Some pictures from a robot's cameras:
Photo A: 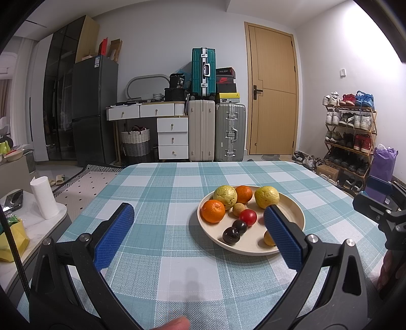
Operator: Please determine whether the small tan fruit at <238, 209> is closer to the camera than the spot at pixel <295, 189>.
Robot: yes
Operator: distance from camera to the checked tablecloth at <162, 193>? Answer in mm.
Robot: Somewhere near 411 mm.
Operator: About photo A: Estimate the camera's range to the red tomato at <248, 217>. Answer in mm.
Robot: Close to 268 mm.
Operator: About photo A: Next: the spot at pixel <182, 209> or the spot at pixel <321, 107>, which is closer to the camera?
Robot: the spot at pixel <182, 209>
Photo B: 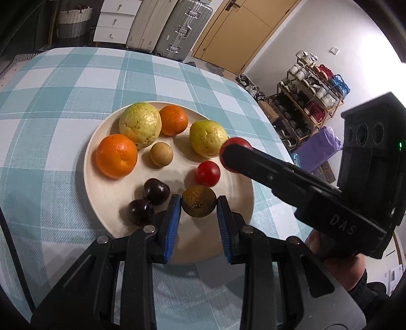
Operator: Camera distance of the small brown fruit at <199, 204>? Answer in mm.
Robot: Approximately 128 mm.
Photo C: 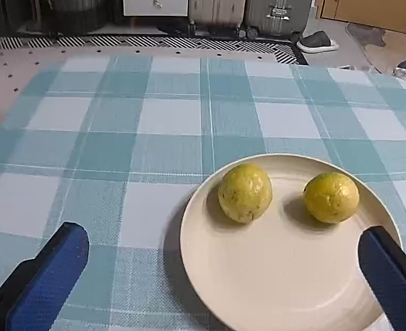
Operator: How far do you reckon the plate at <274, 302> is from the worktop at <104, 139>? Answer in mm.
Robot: It comes to 288 mm.
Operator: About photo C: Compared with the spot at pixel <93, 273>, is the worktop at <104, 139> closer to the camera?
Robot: no
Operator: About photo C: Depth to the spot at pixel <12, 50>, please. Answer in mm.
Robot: 1758 mm from the camera.
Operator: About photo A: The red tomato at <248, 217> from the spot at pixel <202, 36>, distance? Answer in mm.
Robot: Estimated: 2787 mm.
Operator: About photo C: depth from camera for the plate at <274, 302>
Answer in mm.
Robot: Looks like 270 mm.
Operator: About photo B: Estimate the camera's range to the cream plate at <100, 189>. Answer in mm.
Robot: 137 mm or so.
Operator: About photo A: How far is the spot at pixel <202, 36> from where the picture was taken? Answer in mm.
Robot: Estimated at 2027 mm.
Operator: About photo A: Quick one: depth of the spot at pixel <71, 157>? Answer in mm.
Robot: Looks like 2135 mm.
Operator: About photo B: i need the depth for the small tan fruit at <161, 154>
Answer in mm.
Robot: 181 mm.
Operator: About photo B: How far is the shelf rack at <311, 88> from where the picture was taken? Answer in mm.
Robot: I'd say 1267 mm.
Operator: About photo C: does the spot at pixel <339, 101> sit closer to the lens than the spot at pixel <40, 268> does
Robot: no
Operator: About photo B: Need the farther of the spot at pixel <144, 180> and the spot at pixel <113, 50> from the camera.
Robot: The spot at pixel <113, 50> sits farther back.
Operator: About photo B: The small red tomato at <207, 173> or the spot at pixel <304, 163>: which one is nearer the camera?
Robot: It's the small red tomato at <207, 173>.
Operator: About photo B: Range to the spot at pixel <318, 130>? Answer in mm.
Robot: 1410 mm.
